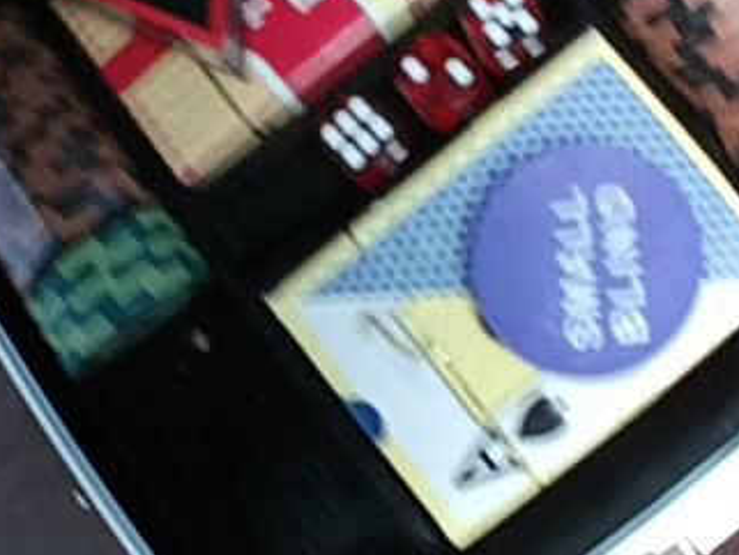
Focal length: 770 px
Comparing the spot at column 42, row 26 and the spot at column 468, row 388, the smaller distance from the camera belongs to the spot at column 468, row 388.
From the viewpoint of this photo, the spot at column 346, row 259 is 0.16 m away.
The distance from the camera to the spot at column 684, row 275 is 0.14 m.
The camera sees the spot at column 295, row 226 at a depth of 0.17 m.
The vector from the spot at column 295, row 226 to the spot at column 468, row 388 has a length of 0.05 m.
The distance between the lens and the spot at column 81, row 454 is 0.16 m.
The spot at column 707, row 84 sits 0.14 m from the camera.
